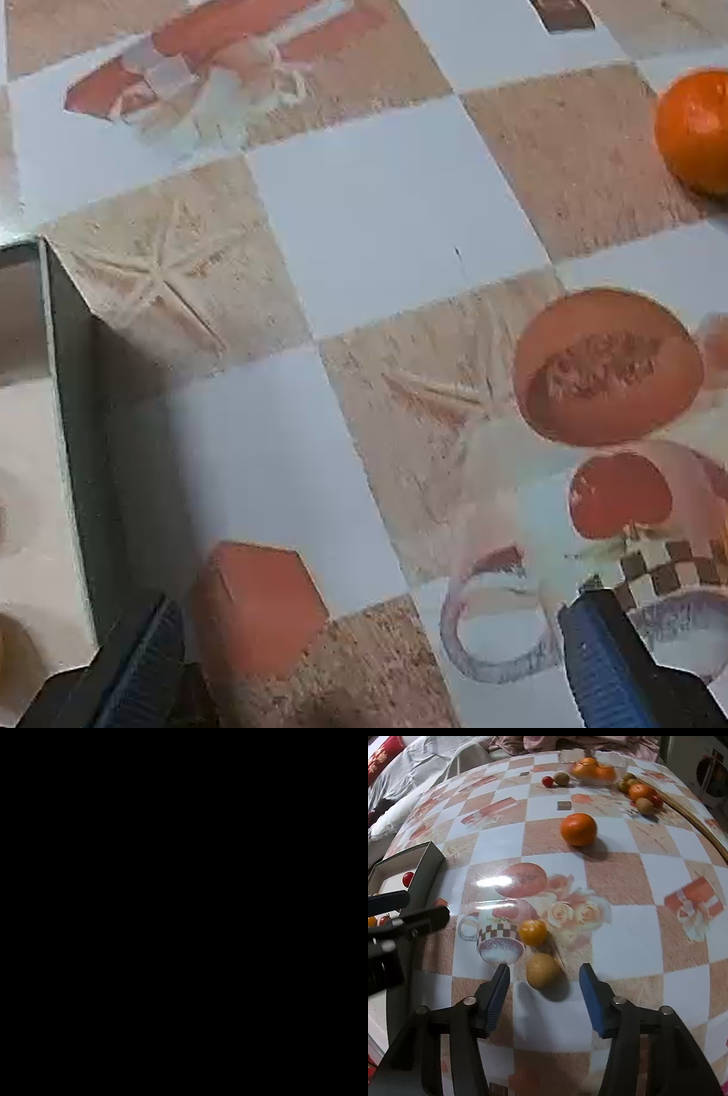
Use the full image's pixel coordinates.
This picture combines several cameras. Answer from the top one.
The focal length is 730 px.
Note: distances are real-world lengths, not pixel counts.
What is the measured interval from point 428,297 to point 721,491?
89 millimetres

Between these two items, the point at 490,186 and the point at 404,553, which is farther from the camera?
the point at 490,186

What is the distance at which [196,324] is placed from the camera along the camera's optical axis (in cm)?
18.0

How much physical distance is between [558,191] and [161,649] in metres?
0.157

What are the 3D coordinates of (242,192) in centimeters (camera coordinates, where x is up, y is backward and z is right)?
(4.7, -19.5, -3.3)

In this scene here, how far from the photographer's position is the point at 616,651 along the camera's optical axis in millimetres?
94

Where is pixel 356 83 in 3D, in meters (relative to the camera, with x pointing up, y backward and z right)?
(0.085, -0.211, -0.002)

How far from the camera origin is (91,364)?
16.5cm

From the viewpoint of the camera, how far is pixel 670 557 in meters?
0.159

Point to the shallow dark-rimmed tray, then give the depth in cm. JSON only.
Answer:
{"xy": [74, 457], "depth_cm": 13.4}

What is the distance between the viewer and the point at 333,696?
0.148 metres

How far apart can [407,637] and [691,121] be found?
0.498ft

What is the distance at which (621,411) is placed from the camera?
173 mm

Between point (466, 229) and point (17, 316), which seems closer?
point (17, 316)

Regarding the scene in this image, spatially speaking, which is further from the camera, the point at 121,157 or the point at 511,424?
the point at 121,157

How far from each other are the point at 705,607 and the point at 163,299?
0.509 feet

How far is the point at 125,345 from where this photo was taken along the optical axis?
17.8 cm

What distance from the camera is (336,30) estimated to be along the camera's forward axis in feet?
0.720
